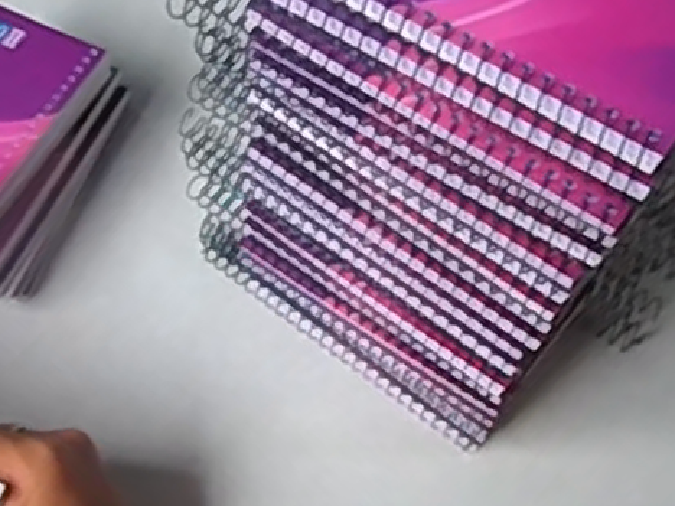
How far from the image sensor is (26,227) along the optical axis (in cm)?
45.3

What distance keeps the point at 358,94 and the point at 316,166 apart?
0.180 ft

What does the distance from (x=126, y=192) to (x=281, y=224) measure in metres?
0.133

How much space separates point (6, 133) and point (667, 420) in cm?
32.7

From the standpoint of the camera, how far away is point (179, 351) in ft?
1.514

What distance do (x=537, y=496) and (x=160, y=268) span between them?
20.5cm

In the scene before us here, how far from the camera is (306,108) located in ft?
1.081

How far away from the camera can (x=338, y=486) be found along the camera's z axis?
43.4 centimetres

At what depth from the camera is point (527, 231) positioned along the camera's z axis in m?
0.309

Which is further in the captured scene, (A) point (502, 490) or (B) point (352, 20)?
(A) point (502, 490)

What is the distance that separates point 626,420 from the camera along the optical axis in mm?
459

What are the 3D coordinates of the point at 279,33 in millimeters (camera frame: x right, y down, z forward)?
(-18, -69, 308)

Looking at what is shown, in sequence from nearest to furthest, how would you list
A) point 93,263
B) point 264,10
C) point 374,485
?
point 264,10
point 374,485
point 93,263

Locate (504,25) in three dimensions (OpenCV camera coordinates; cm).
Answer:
(4.7, -6.5, 28.1)

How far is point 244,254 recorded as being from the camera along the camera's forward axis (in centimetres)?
43.8

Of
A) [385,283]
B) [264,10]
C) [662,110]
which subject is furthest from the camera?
[385,283]

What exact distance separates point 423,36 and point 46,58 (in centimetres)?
25.3

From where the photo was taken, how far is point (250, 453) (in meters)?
0.436

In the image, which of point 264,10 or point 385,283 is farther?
point 385,283

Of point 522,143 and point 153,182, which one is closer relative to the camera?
point 522,143

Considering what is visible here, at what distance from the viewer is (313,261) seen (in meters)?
0.413

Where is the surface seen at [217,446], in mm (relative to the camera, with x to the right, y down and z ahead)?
(-53, 85, 436)

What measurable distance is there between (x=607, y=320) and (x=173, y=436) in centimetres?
20.2
